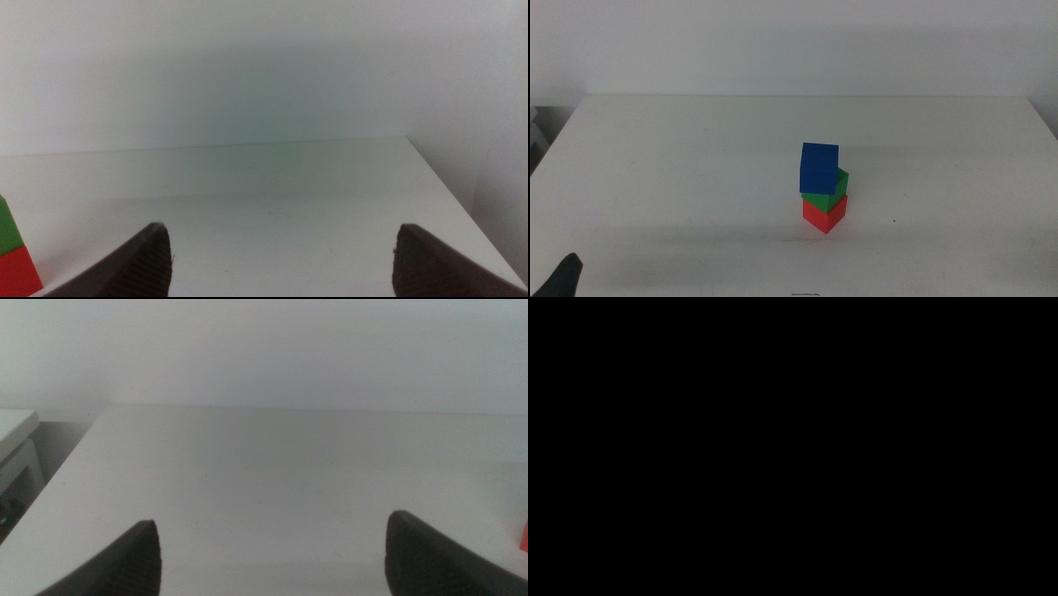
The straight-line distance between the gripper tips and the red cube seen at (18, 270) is 13.4 inches.
